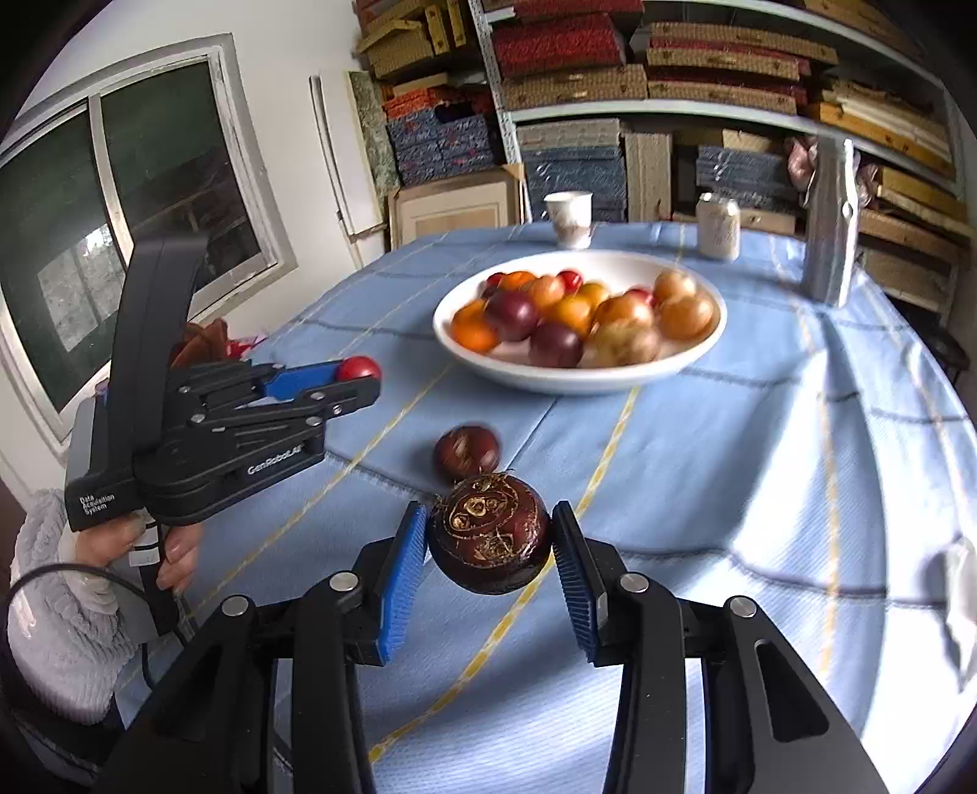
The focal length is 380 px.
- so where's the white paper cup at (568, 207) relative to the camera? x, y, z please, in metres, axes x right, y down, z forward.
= [0.113, -0.308, 0.486]
